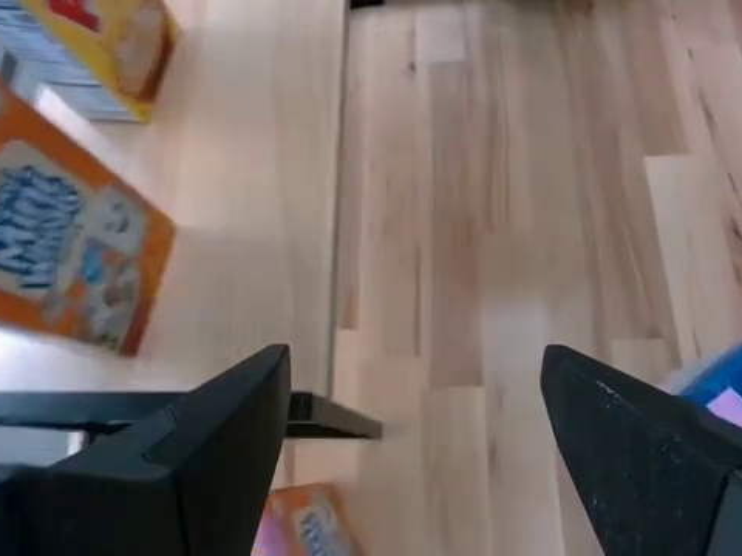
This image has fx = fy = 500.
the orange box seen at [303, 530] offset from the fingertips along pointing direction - 3.9 in.
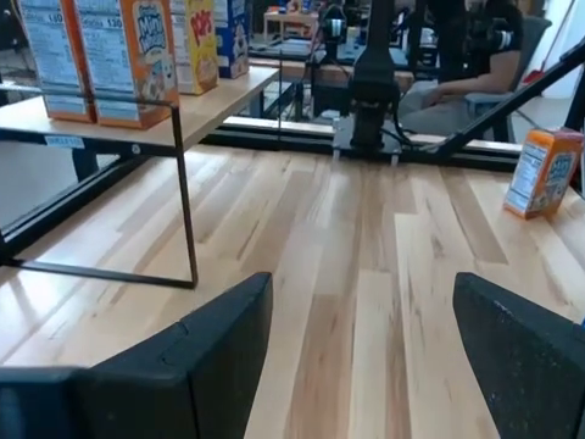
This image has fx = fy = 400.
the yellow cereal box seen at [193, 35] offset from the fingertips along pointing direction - 15.1 in.
